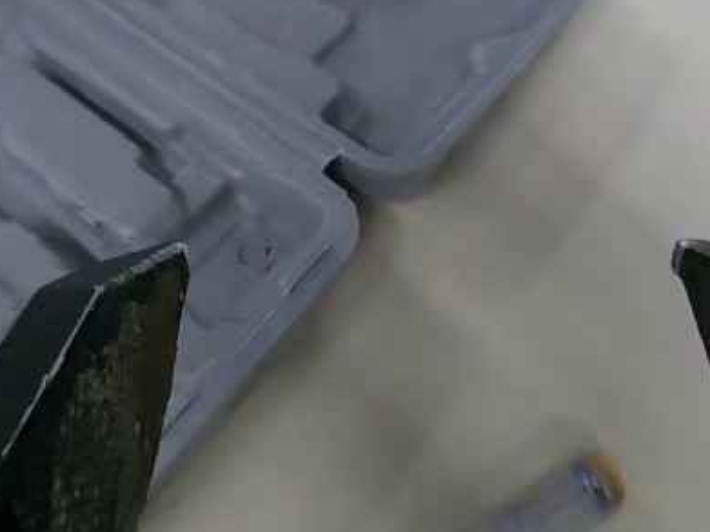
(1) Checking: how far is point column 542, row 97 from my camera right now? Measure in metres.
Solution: 0.199
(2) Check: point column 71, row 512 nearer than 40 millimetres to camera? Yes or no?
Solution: No
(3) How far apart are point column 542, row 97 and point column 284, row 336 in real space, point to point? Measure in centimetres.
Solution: 10.6
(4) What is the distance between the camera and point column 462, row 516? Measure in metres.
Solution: 0.147
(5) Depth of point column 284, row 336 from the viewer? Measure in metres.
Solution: 0.149
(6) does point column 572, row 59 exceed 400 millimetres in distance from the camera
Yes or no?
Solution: No
